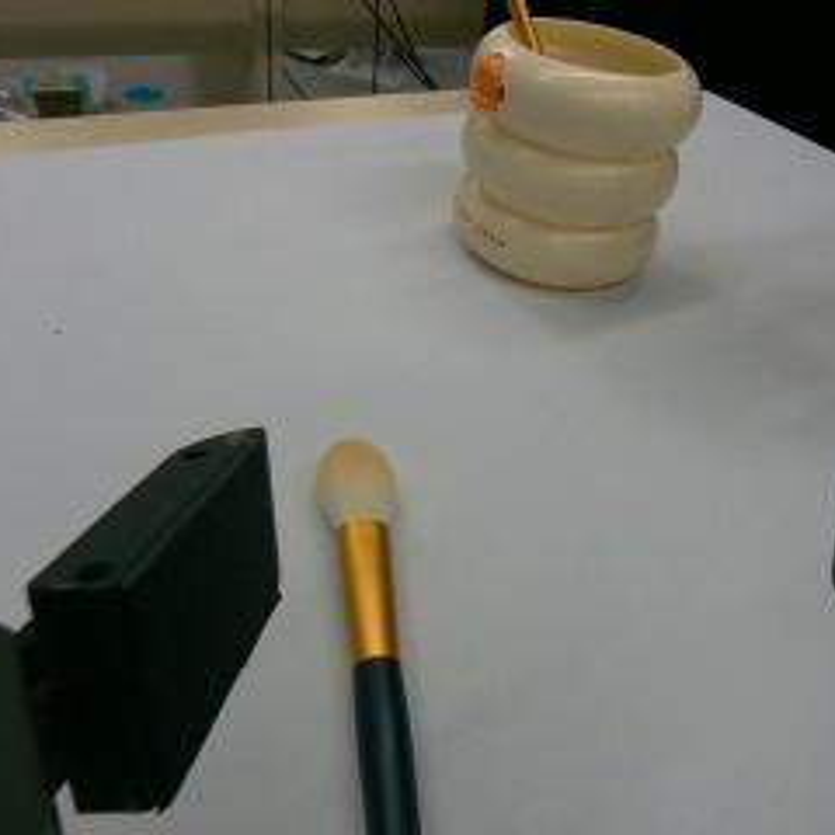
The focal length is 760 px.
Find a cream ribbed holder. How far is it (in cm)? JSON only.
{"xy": [586, 109], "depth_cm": 30.0}
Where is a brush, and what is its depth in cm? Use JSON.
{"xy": [356, 478], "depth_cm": 23.3}
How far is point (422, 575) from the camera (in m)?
0.226
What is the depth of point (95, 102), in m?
1.930
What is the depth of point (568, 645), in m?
0.216
